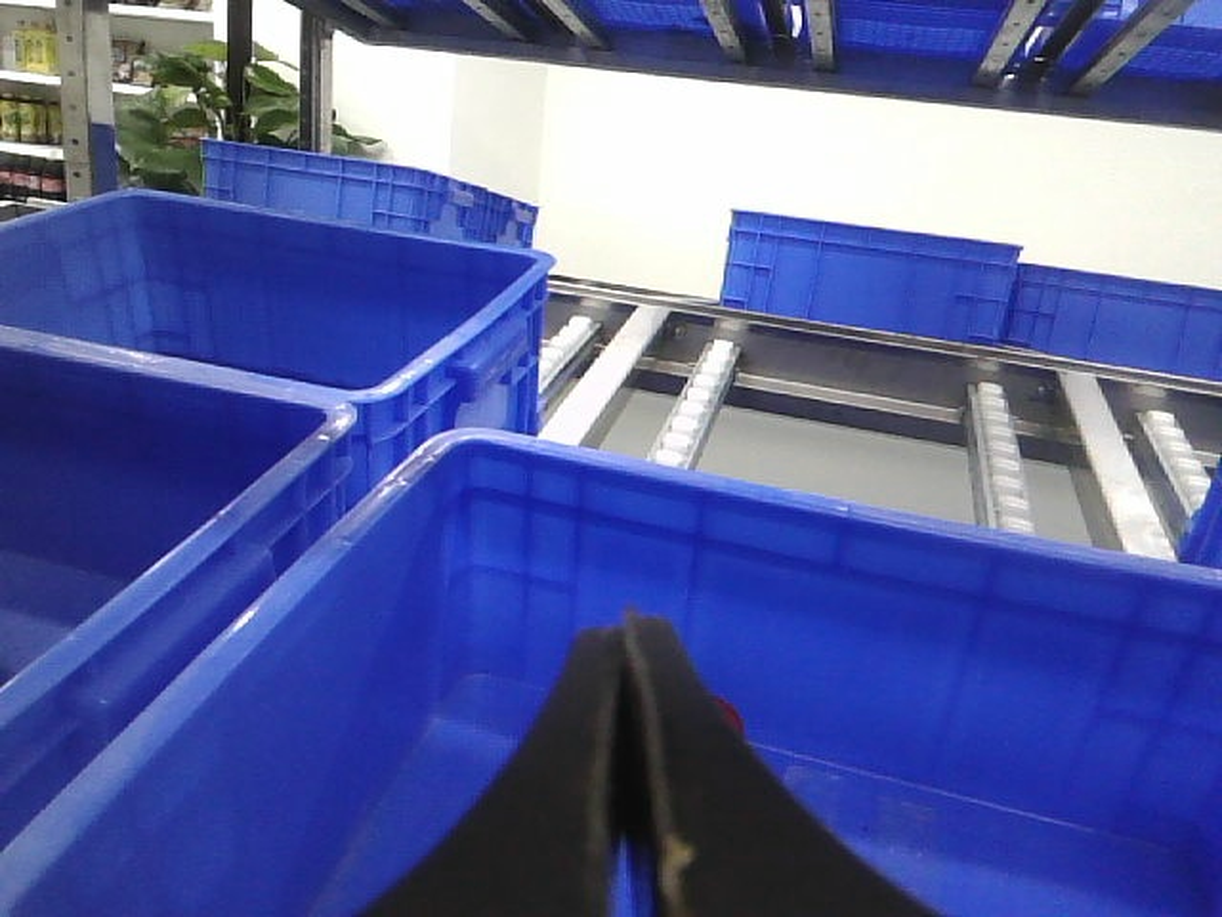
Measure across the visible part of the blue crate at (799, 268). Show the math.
Physical size ≈ 41.7 cm
Opposite edges: (728, 259), (1008, 296)
Apparent size = √((1008 − 728)² + (296 − 259)²) = 282 px
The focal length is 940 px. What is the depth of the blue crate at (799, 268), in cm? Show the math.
Distance = focal length × physical size / apparent size = 940 × 41.7 / 282 = 139.0 cm
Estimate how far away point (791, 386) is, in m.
1.12
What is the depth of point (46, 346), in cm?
55.5
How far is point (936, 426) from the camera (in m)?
1.08
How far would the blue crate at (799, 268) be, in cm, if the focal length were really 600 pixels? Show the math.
Distance = focal length × physical size / apparent size = 600 × 41.7 / 282 = 88.7 cm
